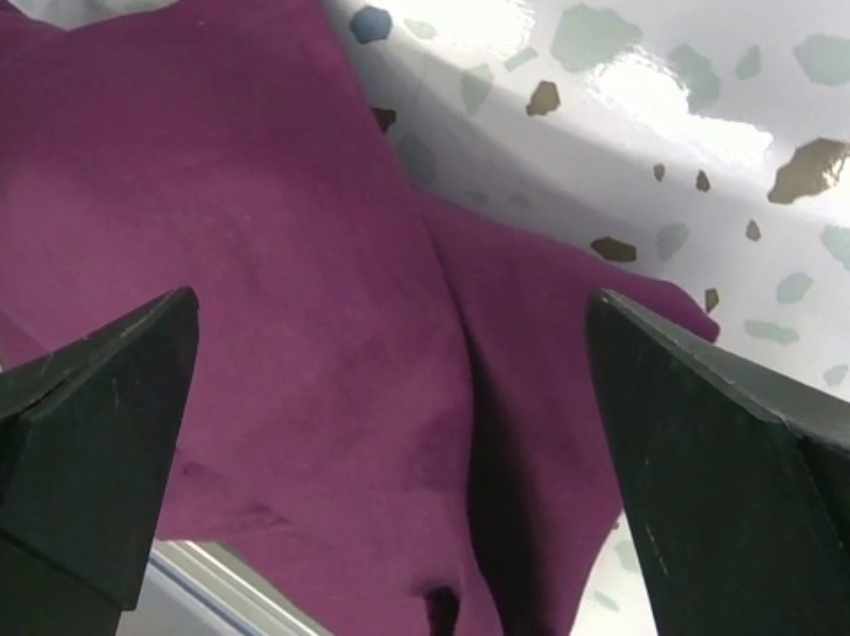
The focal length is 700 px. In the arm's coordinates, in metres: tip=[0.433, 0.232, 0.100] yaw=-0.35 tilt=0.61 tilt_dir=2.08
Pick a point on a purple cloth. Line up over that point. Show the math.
Purple cloth: pixel (392, 445)
Spot straight below the gripper: (478, 210)
Gap right in the picture ≈ -0.006 m
Gap up in the picture ≈ -0.056 m
Picture right, in the arm's axes = (cos(yaw), sin(yaw)) = (cos(-0.35), sin(-0.35)) = (0.939, -0.343)
Picture up, in the arm's axes = (-sin(yaw), cos(yaw)) = (0.343, 0.939)
Move = gap right · picture right + gap up · picture up = -0.006 · (0.939, -0.343) + (-0.056) · (0.343, 0.939) = (-0.025, -0.051) m
Goal = tip + move = (0.433, 0.232) + (-0.025, -0.051) = (0.408, 0.181) m
Length of the move = √((-0.025)² + (-0.051)²) = 0.057 m
Lined up before the move (within 0.02 m)? 0.057 ≥ 0.02, so no
